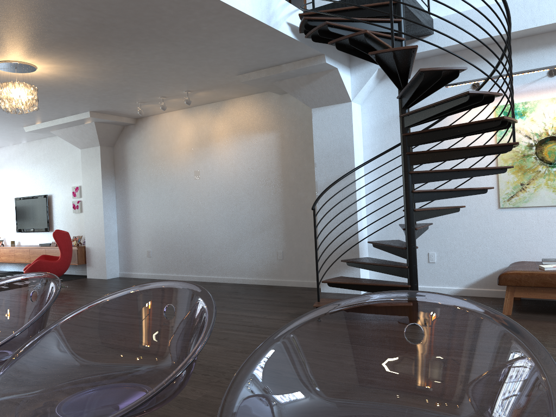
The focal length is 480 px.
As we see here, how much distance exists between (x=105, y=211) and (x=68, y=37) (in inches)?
194

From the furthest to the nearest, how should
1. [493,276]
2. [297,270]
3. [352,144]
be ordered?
[297,270] → [352,144] → [493,276]

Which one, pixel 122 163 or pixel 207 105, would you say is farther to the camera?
pixel 122 163

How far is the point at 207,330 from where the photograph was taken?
1.02 m

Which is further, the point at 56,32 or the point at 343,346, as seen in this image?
the point at 56,32

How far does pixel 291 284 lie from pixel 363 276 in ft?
4.18

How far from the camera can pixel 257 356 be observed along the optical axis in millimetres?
912

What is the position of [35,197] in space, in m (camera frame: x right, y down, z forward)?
(-5.45, -0.25, 10.79)

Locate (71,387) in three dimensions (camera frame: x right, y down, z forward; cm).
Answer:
(-49, 43, 115)

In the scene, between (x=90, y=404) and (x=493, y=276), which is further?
(x=493, y=276)

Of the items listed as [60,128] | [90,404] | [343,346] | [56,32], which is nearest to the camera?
[343,346]

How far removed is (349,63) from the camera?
6333mm

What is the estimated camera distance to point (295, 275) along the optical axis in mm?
7234

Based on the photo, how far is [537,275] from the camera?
4685 millimetres

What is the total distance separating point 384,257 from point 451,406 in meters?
5.73

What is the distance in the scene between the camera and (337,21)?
462 centimetres

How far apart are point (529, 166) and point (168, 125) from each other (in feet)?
19.1

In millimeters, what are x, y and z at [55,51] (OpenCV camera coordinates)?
(-2395, -1683, 5174)

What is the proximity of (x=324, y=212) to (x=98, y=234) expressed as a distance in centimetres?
492

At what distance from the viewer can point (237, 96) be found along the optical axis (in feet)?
25.0

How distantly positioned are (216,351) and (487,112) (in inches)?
164

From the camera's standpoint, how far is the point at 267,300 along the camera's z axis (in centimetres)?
625

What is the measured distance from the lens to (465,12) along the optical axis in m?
5.54
